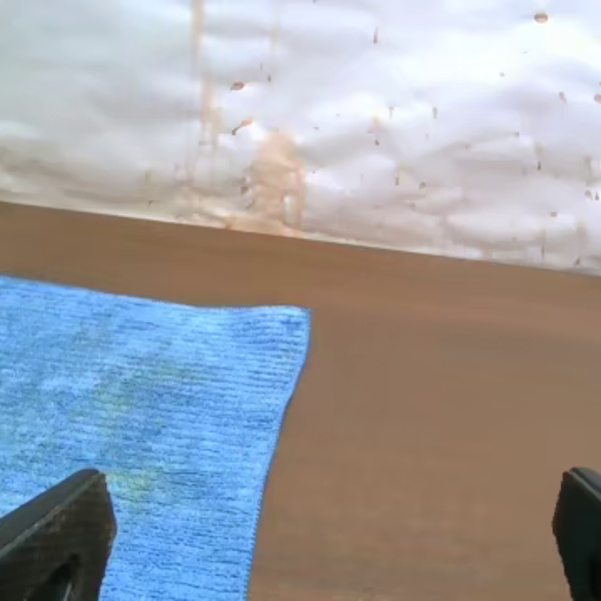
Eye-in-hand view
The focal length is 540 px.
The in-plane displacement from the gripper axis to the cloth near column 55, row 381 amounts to 19.6 cm to the left and 13.9 cm down.
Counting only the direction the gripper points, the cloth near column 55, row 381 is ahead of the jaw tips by 22.2 cm.
